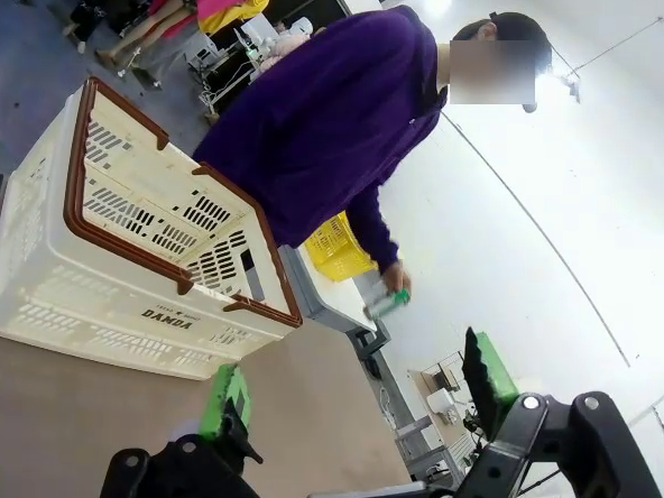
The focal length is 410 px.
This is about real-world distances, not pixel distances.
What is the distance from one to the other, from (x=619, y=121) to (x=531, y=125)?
1.208 meters

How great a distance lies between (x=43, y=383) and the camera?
35.6 cm

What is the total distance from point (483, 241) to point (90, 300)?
4.531m

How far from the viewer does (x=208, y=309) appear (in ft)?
1.479

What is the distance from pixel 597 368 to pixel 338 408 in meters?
3.744

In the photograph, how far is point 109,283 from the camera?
0.348m

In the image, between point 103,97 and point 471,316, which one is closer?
point 103,97

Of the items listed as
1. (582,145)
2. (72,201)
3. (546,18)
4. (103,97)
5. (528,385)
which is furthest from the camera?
(546,18)

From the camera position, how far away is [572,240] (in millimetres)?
3964

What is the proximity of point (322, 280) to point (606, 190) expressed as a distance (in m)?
4.075

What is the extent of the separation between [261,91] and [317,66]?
13.7cm

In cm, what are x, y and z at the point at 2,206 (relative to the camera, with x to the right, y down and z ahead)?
(-42.8, -5.7, 40.3)

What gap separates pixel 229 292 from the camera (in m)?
0.662

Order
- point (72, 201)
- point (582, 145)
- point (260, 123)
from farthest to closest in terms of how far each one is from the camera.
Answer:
point (582, 145)
point (260, 123)
point (72, 201)

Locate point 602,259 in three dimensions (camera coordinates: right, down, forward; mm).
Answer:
(2951, 104, 3749)

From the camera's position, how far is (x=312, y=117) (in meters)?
0.861

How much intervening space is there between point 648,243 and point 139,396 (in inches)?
190.68

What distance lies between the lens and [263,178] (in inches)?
36.39

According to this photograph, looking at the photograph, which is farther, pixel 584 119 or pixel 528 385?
pixel 584 119

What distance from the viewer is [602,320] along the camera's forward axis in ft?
11.716

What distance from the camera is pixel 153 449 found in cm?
44.3

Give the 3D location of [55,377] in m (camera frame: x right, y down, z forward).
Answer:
(-0.319, 0.147, 0.376)

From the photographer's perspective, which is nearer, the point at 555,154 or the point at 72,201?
the point at 72,201
